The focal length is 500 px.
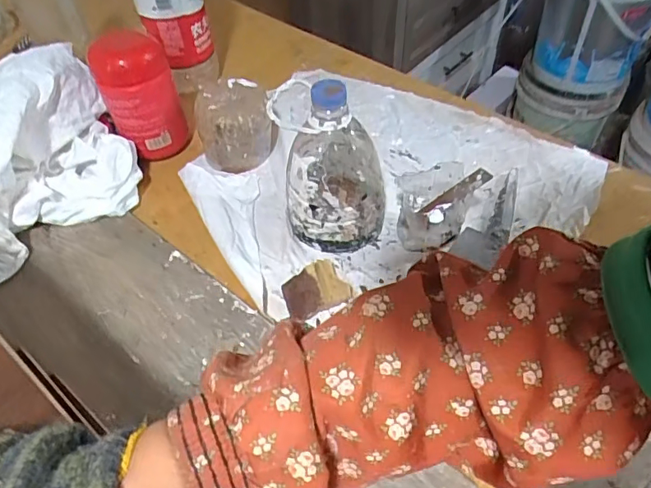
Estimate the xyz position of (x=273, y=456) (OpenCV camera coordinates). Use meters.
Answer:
(-0.022, 0.089, 0.212)

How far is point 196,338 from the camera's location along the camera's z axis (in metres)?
0.47

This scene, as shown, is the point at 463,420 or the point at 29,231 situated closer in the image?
the point at 463,420

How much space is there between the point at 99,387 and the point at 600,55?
1.25m

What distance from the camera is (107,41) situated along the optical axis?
58.1 centimetres

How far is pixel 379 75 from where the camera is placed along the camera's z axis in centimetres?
76.3

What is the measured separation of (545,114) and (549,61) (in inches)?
8.08

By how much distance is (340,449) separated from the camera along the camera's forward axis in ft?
0.80

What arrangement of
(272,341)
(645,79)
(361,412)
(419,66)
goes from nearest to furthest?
(361,412), (272,341), (419,66), (645,79)

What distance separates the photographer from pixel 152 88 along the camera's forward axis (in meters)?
0.59

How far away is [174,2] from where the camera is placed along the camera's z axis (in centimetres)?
70.4

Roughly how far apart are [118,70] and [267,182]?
0.706ft

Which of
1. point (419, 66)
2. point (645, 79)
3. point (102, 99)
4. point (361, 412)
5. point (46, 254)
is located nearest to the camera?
point (361, 412)

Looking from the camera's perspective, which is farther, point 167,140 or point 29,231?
point 167,140

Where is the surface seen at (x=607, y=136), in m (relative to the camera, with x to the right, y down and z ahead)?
(0.863, -0.328, 1.543)

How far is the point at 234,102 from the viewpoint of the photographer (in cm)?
60.9

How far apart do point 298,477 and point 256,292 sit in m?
0.30

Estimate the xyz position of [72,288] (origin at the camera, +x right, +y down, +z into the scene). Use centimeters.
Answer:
(-25.9, 4.6, 51.7)

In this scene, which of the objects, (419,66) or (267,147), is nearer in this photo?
(267,147)

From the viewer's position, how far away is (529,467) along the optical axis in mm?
224

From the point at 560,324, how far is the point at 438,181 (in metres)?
0.34

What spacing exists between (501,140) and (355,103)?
19.6 centimetres

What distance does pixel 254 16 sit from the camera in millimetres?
929
